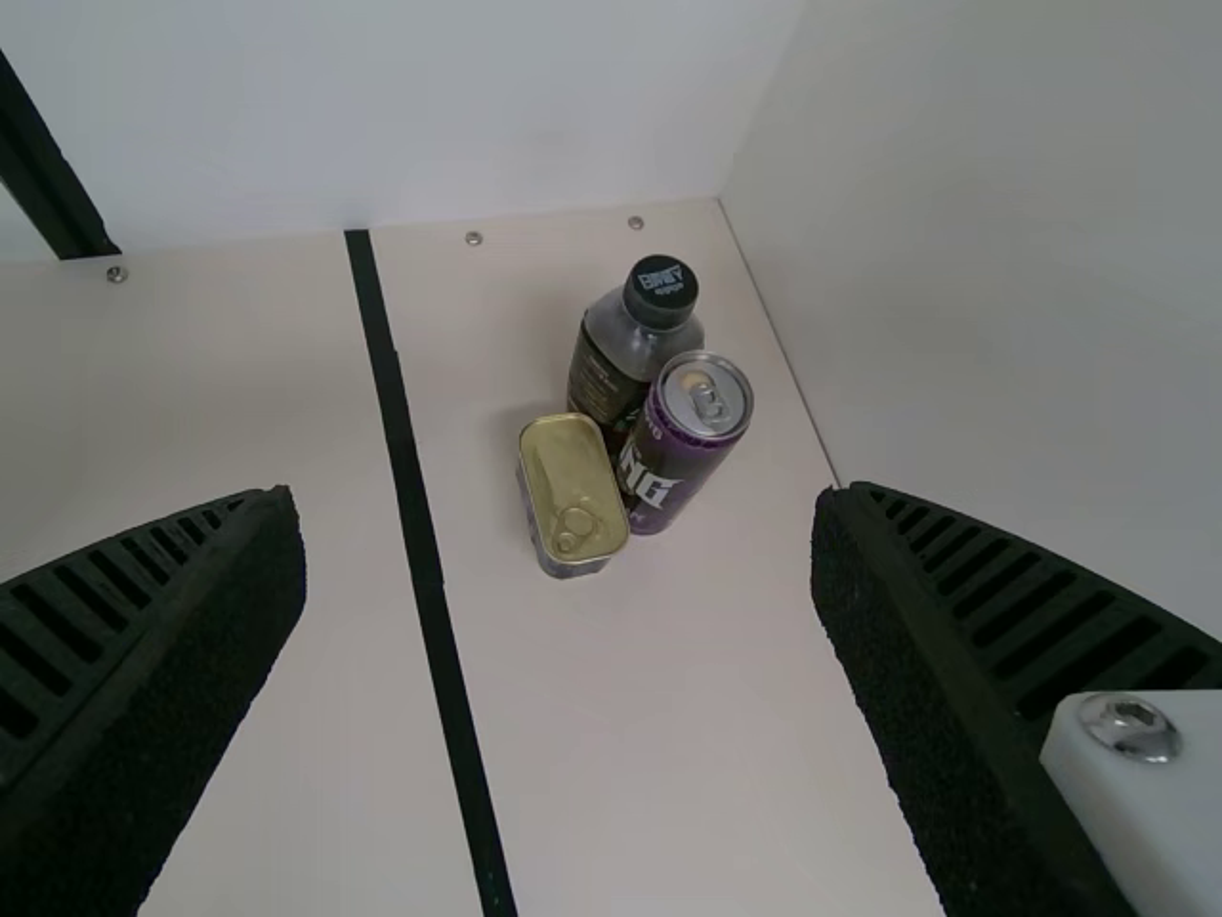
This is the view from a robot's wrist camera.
1. How wide is the tin, so I know how far to open the claw?
approximately 56 mm
2. How long do you think the tin is?
approximately 101 mm
3. how far away is the tin from the camera in this shot
approximately 478 mm
